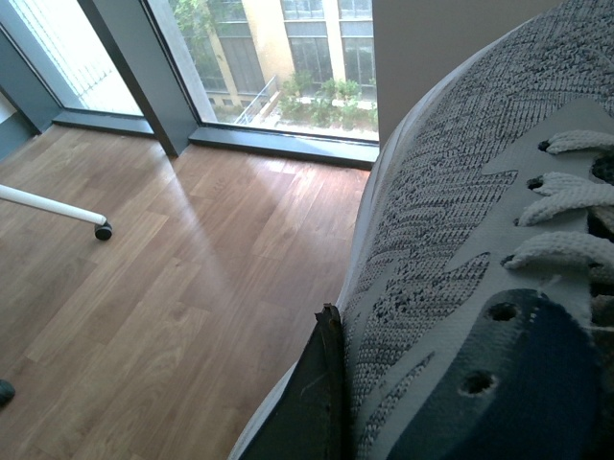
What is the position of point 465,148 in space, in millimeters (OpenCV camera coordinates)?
(43, -24, 103)

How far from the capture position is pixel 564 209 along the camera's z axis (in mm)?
74

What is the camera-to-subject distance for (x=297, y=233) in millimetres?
1025

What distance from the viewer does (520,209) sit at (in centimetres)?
8.0

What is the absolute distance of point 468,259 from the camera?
77mm

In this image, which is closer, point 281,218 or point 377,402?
point 377,402

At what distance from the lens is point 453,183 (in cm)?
9.6

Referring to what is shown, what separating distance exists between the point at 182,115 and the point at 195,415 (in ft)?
3.508

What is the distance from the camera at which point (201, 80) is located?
135.7 cm

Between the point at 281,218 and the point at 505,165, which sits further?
the point at 281,218

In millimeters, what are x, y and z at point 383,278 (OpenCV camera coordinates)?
(18, 10, 89)

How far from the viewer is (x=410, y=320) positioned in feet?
0.246

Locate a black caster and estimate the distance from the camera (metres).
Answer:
(101,230), 1.172 metres

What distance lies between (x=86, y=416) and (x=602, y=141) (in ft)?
3.266

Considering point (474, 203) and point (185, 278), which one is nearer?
point (474, 203)

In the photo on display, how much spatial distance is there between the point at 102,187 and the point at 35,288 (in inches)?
17.05

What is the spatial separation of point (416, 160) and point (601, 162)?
0.044 m

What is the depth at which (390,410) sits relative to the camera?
2.47 inches
